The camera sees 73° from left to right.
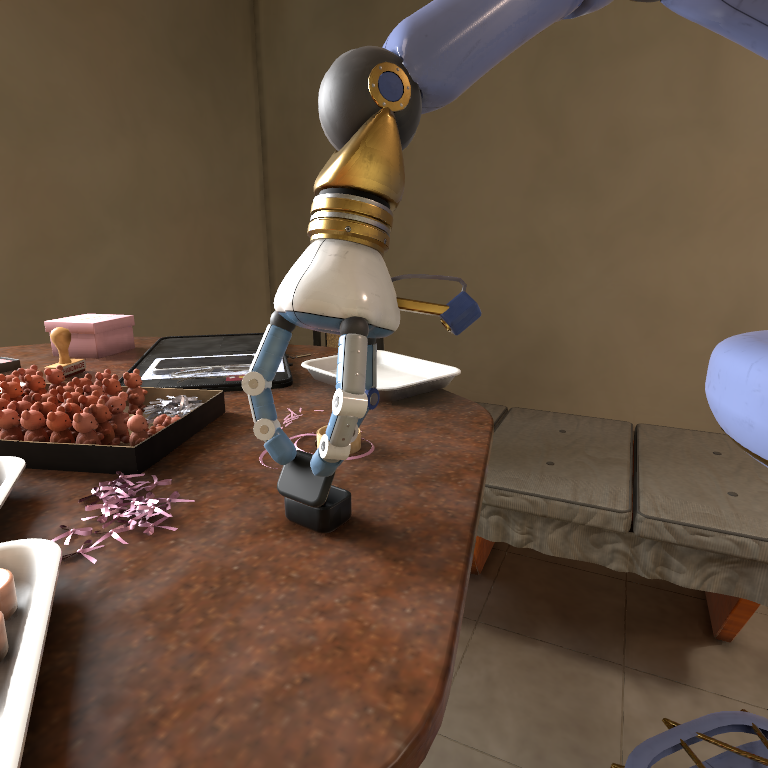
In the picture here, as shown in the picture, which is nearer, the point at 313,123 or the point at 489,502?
the point at 489,502

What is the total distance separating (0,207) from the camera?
6.134 ft

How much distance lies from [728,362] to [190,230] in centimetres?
266.7

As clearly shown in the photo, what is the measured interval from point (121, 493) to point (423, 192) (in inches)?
102.71

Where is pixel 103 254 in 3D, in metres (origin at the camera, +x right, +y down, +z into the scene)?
(-1.215, -0.561, 2.253)

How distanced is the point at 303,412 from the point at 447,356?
232.0cm

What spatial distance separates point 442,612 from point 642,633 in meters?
1.339

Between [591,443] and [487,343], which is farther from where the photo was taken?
[487,343]

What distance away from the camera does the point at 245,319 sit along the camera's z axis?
10.308ft

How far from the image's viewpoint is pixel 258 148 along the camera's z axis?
3.076m

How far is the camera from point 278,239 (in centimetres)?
320.3

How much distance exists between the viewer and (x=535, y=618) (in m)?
1.411

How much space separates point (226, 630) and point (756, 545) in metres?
1.059

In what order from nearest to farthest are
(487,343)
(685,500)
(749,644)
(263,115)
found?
1. (685,500)
2. (749,644)
3. (487,343)
4. (263,115)

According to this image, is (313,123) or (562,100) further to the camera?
(313,123)

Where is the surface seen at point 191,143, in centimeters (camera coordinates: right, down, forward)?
(-97.0, -121.2, 262.0)

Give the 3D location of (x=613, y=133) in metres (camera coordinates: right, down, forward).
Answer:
(1.027, -1.121, 2.328)

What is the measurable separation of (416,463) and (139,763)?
1.073 ft

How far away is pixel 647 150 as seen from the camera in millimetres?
2290

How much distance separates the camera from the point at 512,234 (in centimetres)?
261.5

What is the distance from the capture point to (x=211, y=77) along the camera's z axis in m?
2.690

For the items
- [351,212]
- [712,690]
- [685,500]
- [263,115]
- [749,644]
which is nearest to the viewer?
[351,212]

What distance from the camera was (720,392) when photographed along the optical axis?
1.642 feet
